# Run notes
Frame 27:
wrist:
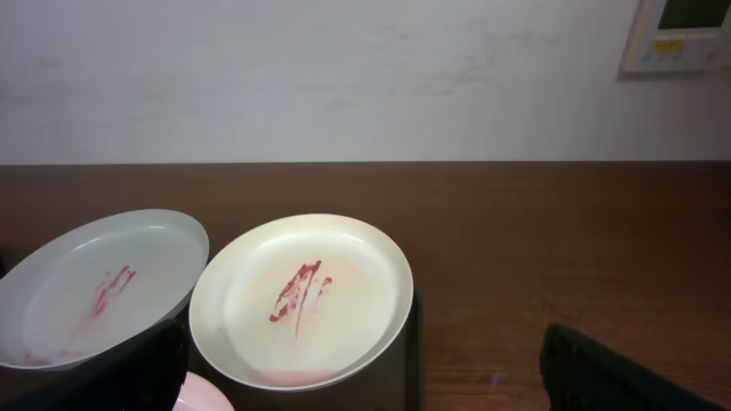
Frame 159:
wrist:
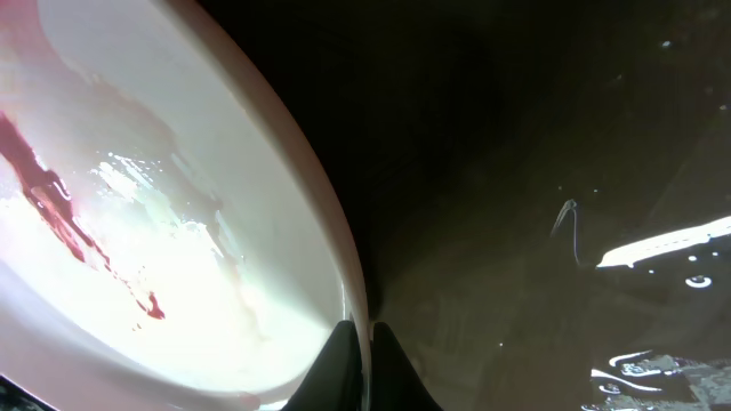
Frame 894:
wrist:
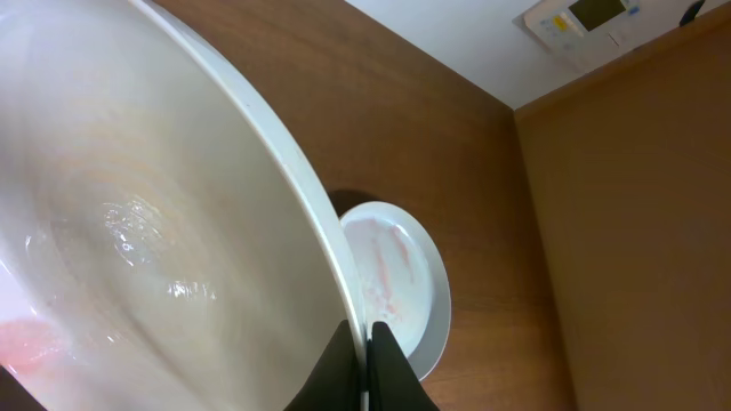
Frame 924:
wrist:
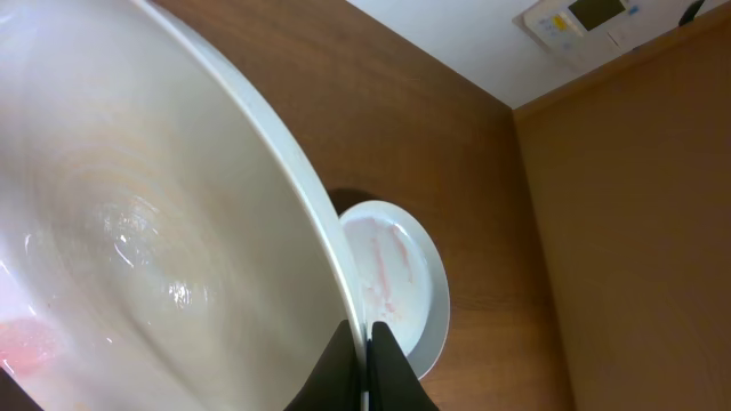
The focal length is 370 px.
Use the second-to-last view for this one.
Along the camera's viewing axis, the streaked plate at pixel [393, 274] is 16 inches out.
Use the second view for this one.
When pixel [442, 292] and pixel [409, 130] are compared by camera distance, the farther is pixel [442, 292].
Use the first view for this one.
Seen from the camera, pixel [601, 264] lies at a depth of 15 inches.
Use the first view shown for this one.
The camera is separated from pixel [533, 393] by 10 inches.
